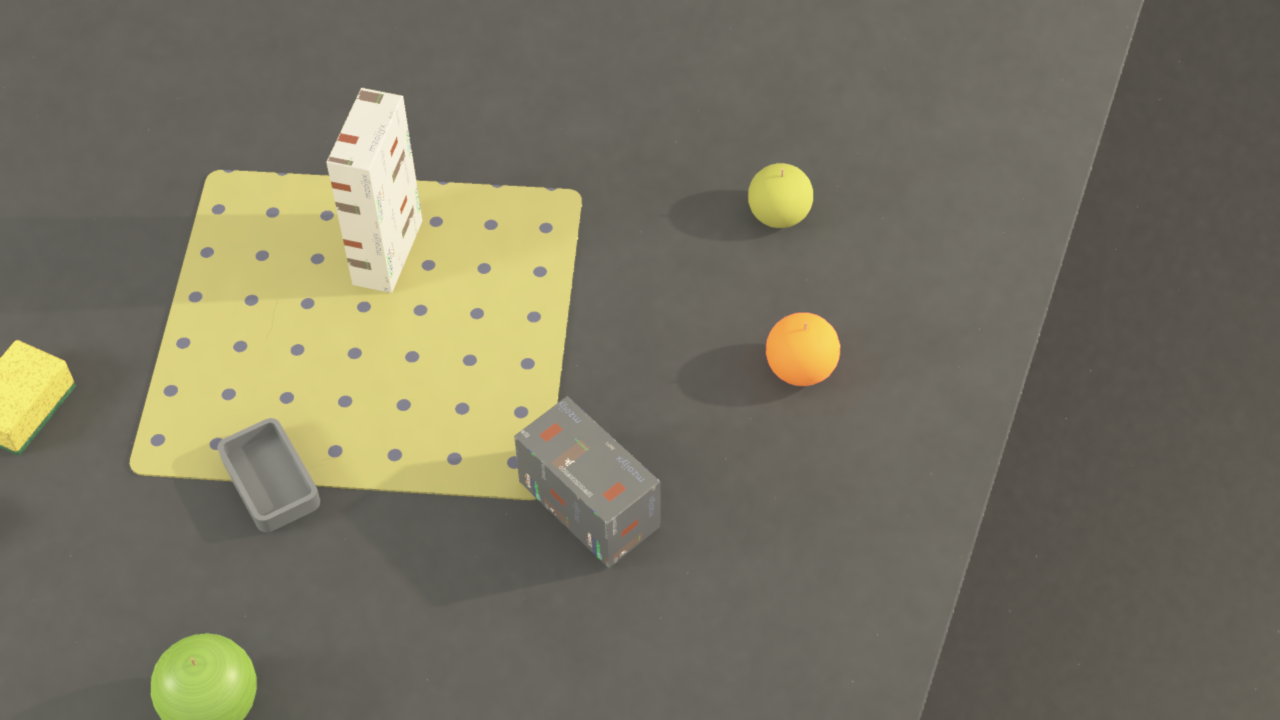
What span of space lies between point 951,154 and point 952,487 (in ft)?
1.27

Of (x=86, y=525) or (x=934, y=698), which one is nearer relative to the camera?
(x=86, y=525)

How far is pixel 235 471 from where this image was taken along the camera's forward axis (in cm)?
166.8

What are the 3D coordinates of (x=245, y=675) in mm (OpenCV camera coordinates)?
(-314, 251, 1518)

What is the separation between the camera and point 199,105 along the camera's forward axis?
76.61 inches

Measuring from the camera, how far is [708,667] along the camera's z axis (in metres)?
1.58

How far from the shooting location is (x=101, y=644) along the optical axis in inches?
62.91

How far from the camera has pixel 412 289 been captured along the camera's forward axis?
180.6 cm

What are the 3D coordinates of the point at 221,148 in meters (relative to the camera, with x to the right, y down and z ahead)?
(-0.419, -0.212, 1.913)

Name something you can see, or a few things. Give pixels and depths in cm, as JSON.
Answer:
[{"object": "sponge", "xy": [29, 393], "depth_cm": 169.5}, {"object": "tray", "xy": [269, 475], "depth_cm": 168.5}]

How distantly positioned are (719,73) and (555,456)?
1.779ft

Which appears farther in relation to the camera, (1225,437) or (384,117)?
(1225,437)

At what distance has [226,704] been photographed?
4.929 feet

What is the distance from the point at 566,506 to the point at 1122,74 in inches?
70.73

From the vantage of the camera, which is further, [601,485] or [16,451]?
[16,451]

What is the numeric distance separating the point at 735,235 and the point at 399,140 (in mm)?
341

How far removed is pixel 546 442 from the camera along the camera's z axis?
161.7 centimetres

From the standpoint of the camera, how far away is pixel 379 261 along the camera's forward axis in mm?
1766
